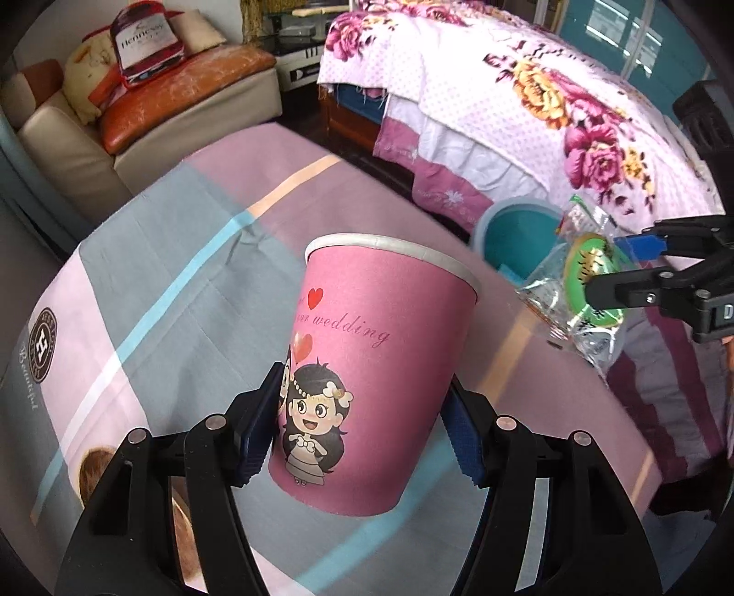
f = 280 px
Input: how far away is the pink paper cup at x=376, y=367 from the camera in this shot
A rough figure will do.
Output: 75mm.
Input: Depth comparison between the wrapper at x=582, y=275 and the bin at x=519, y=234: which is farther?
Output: The bin.
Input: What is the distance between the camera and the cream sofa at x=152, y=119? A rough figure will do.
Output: 536mm.
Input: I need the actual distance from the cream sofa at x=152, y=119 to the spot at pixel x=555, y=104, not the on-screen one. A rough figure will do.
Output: 978mm.
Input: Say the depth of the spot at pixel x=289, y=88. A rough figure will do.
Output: 1016mm.
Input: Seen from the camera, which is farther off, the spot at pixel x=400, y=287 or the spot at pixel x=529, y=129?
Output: The spot at pixel x=529, y=129.
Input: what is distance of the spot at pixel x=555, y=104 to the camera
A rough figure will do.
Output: 261mm.
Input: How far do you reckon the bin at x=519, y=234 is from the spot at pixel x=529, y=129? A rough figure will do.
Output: 176mm.
